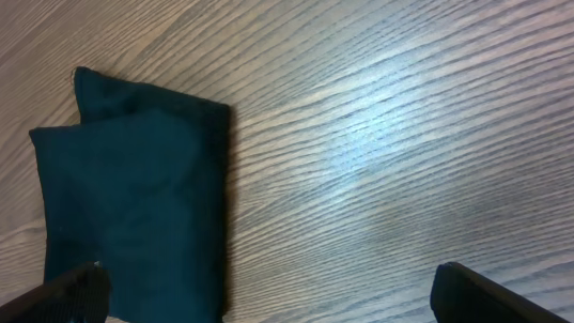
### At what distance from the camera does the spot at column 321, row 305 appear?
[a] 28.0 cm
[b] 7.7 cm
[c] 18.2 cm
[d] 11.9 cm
a

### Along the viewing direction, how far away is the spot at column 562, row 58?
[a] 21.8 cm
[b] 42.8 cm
a

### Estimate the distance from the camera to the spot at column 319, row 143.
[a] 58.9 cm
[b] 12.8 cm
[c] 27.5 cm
c

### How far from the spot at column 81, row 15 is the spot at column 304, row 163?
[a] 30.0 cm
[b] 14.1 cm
a

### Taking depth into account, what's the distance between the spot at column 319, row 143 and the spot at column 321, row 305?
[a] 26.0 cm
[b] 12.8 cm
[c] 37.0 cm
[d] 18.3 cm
b

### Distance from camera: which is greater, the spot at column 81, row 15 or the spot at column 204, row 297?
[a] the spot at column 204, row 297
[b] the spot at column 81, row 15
b

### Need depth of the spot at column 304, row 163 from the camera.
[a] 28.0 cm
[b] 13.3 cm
a

